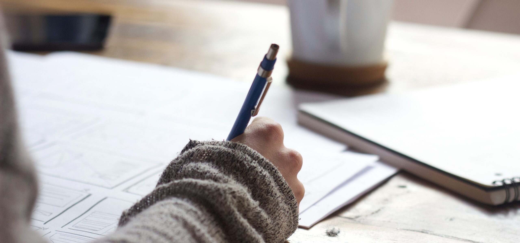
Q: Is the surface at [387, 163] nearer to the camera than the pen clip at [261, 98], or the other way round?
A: pen clip at [261, 98]
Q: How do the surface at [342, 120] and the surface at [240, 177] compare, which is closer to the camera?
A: surface at [240, 177]
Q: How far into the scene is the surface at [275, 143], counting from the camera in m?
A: 0.551
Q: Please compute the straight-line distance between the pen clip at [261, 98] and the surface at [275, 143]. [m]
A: 0.042
